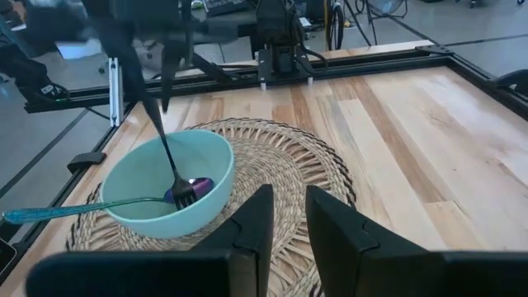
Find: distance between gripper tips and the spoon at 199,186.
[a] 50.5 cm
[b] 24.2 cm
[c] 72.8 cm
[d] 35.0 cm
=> b
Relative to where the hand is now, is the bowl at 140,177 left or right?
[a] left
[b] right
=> a
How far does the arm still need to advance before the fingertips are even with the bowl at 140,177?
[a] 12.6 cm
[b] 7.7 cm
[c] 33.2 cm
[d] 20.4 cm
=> d
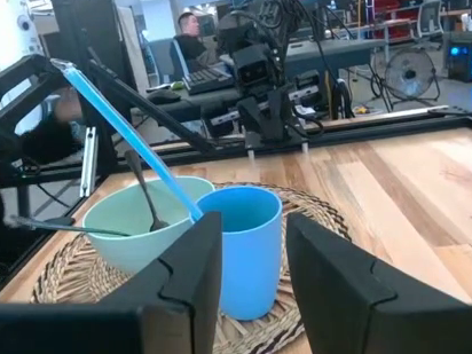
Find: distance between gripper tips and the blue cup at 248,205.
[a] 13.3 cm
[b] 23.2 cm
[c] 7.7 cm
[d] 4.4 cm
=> b
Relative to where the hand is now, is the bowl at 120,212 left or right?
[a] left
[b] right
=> a
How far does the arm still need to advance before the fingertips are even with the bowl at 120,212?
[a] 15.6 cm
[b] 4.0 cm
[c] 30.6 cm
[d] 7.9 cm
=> c
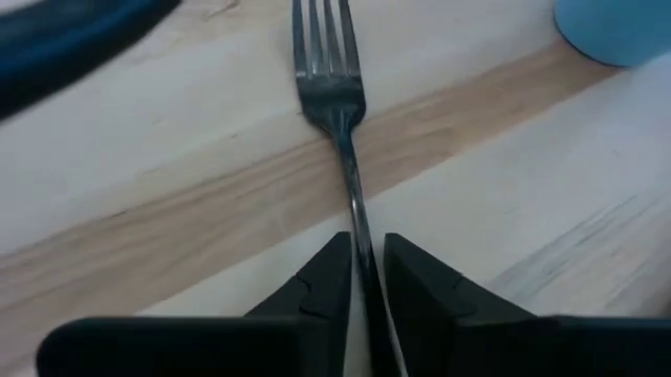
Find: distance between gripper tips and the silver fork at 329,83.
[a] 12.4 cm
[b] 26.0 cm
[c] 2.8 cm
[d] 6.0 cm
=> d
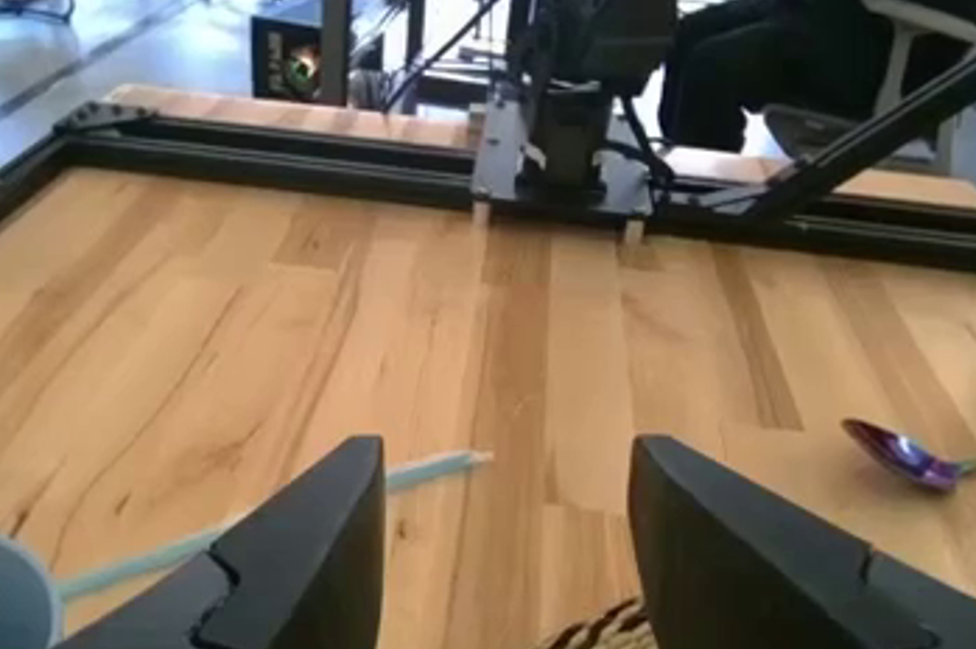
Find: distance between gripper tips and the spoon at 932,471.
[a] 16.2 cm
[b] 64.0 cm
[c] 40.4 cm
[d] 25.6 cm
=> c
